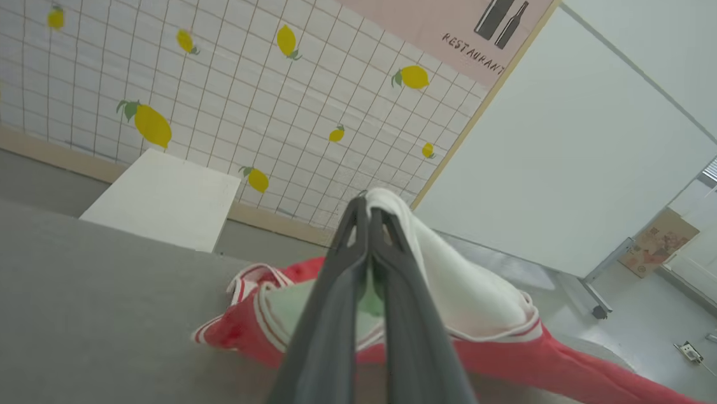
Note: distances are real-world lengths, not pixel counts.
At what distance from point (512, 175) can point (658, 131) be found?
568 mm

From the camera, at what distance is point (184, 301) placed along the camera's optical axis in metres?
0.268

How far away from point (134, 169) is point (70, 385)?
0.592m

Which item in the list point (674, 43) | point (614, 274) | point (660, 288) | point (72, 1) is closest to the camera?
point (72, 1)

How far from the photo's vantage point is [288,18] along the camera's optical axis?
1.944 feet

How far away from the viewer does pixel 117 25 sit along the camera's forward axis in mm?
563

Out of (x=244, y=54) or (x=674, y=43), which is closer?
(x=244, y=54)

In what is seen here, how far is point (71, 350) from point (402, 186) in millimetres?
750

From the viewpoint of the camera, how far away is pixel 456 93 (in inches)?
28.66

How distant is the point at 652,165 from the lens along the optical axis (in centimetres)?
117.5

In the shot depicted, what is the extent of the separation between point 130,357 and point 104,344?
2.1cm

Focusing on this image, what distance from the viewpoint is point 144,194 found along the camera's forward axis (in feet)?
2.038

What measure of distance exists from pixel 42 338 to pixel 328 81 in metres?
0.615

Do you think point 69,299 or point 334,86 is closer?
point 69,299

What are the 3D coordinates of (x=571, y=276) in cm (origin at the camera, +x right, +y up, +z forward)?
(113.8, -39.6, 165.4)

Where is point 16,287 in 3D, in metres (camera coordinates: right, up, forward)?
(-0.249, -0.063, 0.214)

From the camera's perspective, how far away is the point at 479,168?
42.72 inches

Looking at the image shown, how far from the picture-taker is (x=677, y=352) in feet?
5.351

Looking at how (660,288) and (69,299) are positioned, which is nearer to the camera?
(69,299)

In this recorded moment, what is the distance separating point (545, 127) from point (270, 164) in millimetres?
896

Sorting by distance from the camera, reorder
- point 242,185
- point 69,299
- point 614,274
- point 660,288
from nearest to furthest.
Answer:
point 69,299 → point 242,185 → point 614,274 → point 660,288

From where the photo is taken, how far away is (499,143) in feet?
3.395

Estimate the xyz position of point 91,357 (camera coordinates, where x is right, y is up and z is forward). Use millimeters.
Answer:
(-179, -104, 204)
